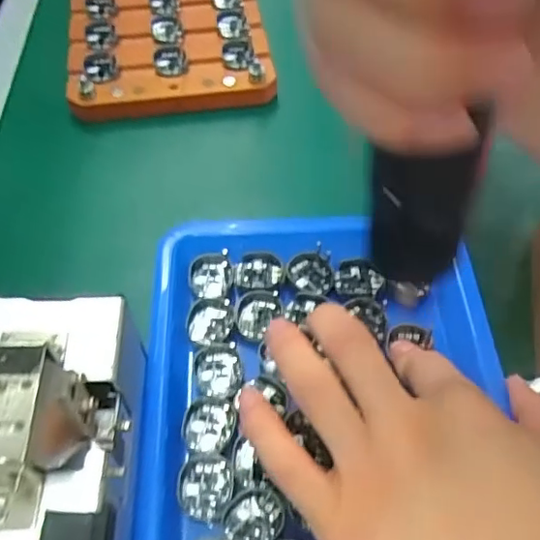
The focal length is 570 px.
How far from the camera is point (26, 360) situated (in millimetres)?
199

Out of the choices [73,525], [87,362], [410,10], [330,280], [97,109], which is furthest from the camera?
[97,109]

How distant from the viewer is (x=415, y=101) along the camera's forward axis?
14.0 cm

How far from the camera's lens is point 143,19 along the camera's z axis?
47.3 centimetres

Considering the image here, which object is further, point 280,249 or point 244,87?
point 244,87

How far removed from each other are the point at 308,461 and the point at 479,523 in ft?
0.208

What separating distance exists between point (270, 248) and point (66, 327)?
13.6 centimetres

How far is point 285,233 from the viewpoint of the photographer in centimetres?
33.5

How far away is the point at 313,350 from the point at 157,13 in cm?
35.7

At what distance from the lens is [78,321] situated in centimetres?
23.3

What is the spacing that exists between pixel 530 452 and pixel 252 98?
0.314 meters

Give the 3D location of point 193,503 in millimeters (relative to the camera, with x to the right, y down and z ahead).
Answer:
(-35, 105, 254)

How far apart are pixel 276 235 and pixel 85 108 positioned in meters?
0.185

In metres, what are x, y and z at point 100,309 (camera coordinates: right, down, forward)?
(-0.069, 0.016, 0.238)

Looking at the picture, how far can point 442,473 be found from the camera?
0.196 m

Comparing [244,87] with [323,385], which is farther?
[244,87]

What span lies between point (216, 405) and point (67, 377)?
0.296ft

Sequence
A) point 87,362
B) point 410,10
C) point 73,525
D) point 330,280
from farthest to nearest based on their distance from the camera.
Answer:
point 330,280
point 87,362
point 73,525
point 410,10

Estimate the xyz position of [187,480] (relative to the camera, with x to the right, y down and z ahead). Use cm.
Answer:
(-3.8, 9.7, 26.1)

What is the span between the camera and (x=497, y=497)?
0.189m

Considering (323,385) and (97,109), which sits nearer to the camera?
(323,385)

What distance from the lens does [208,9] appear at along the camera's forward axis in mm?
480

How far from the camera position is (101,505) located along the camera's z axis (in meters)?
0.191
